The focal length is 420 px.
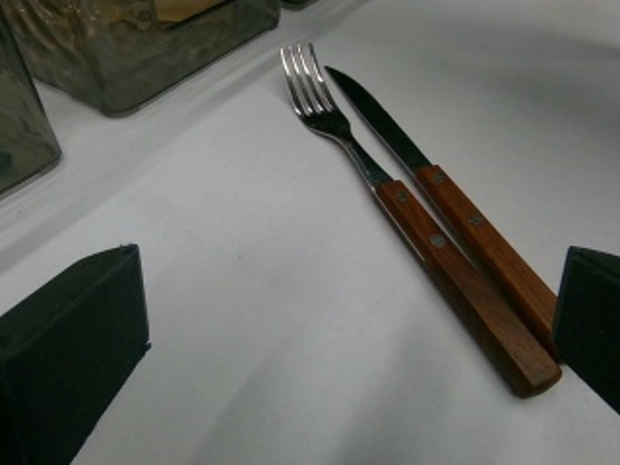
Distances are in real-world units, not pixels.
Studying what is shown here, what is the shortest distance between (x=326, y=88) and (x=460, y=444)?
187 millimetres

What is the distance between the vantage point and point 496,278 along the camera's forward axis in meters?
0.16

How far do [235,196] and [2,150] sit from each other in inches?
3.49

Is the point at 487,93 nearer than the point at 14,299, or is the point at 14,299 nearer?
the point at 14,299

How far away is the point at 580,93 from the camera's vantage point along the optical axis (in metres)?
0.27

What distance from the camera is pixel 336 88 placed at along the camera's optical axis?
9.68 inches

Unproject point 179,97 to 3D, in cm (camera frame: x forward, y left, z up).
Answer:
(22.3, 7.0, 7.2)

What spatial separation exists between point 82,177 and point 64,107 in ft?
0.18

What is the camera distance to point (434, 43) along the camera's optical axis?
0.30 m

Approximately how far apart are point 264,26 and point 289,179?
0.465 feet

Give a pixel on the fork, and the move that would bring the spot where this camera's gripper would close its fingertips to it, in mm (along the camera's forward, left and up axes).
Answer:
(386, 183), offset (74, -23, 28)

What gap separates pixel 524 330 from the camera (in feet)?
0.46

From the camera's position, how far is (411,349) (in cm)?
14.2

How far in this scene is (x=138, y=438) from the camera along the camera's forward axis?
0.12 m

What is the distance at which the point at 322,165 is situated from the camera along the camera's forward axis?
20.0cm

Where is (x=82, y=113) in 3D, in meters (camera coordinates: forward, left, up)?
(0.207, 0.113, 0.059)

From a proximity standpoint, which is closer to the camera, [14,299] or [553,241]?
[14,299]

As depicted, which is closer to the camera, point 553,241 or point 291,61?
point 553,241
